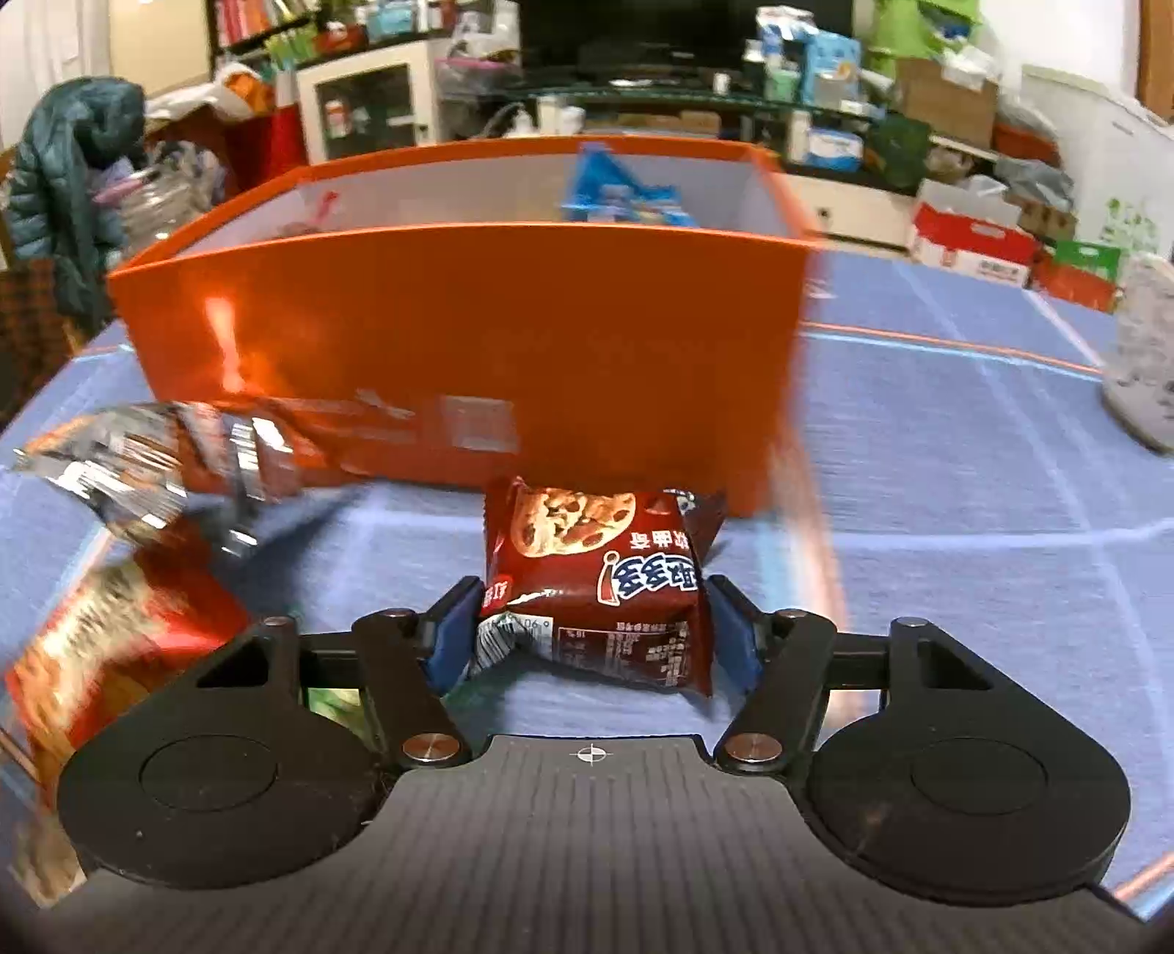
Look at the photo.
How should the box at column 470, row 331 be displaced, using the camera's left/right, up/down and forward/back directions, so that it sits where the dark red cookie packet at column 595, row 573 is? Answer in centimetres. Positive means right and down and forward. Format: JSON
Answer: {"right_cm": 3.7, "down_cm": 6.4, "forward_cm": -3.0}
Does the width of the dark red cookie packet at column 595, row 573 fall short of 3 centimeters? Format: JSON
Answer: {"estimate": false}
